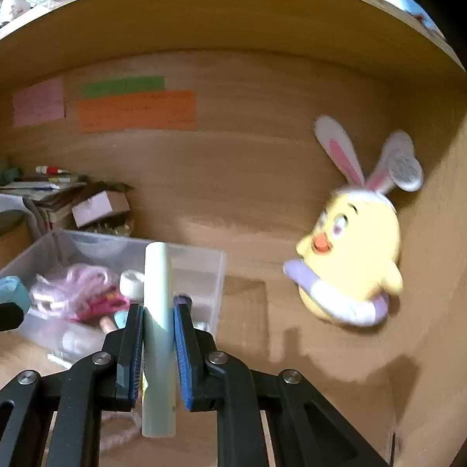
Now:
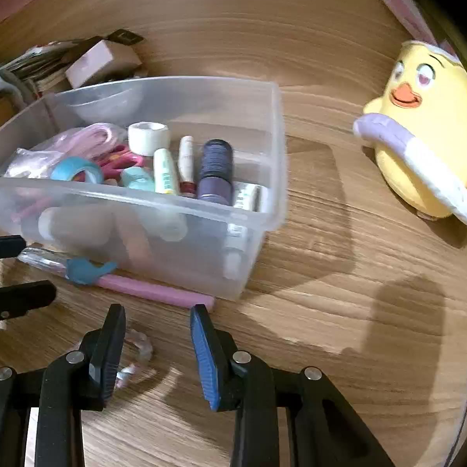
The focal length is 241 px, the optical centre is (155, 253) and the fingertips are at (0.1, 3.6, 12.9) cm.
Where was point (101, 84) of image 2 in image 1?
[103, 235]
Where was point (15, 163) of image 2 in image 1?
[36, 289]
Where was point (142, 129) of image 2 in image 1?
[131, 280]
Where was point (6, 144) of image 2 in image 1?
[25, 267]
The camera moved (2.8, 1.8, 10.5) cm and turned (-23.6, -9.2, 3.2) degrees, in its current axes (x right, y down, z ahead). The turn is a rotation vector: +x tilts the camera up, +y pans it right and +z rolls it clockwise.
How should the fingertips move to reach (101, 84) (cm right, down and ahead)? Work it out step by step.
Match in image 1: (103, 235)
Lens distortion: too large to triangulate
Depth ≈ 19.8 cm
Right of the camera ≈ -5.5 cm
Down from the camera ≈ -17.2 cm
From the fingertips = (right, down, depth) − fingertips = (-5.5, -17.2, 19.8) − (0.1, 3.6, 12.9) = (-5.6, -20.8, 6.9) cm
If I closed now, would that point be between the fingertips? no
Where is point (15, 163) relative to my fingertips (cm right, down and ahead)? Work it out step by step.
Match in image 1: (36, 289)
Lens distortion: too large to triangulate
Depth ≈ 19.1 cm
Right of the camera ≈ -13.4 cm
Down from the camera ≈ -8.6 cm
From the fingertips = (right, down, depth) − fingertips = (-13.4, -8.6, 19.1) − (0.1, 3.6, 12.9) = (-13.5, -12.2, 6.2) cm
If I closed now, would that point be between the fingertips? no
